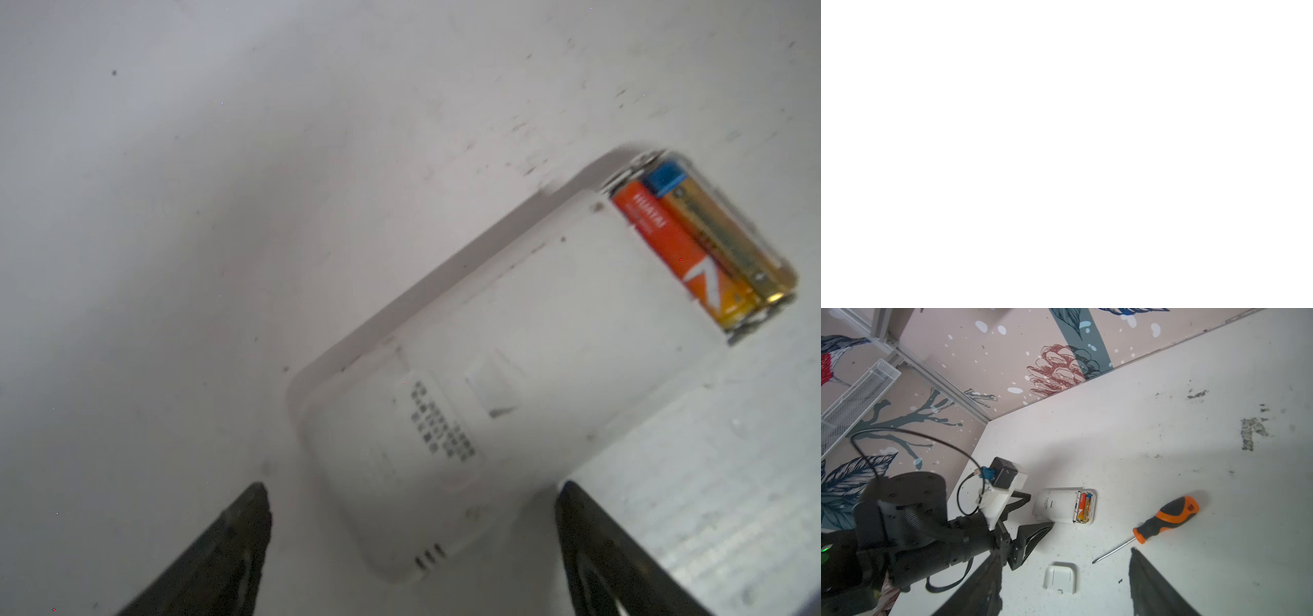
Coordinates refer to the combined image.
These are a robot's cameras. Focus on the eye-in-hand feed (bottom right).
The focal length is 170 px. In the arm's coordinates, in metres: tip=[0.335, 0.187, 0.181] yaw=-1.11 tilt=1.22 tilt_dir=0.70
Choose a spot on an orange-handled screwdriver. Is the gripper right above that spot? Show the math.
Orange-handled screwdriver: pixel (1167, 516)
Going straight down, the gripper lands at: (1142, 583)
Offset right in the picture ≈ 0.051 m
Offset up in the picture ≈ 0.057 m
Picture right, in the arm's axes = (cos(yaw), sin(yaw)) = (cos(-1.11), sin(-1.11)) = (0.445, -0.896)
Picture up, in the arm's axes = (-sin(yaw), cos(yaw)) = (0.896, 0.445)
Move = offset right × picture right + offset up × picture up = 0.051 × (0.445, -0.896) + 0.057 × (0.896, 0.445) = (0.074, -0.020) m
Goal = tip + move = (0.335, 0.187) + (0.074, -0.020) = (0.409, 0.167) m
Distance to move = √(0.074² + (-0.020)²) = 0.077 m
Lined up (within 0.02 m)? 0.077 ≥ 0.02, so no
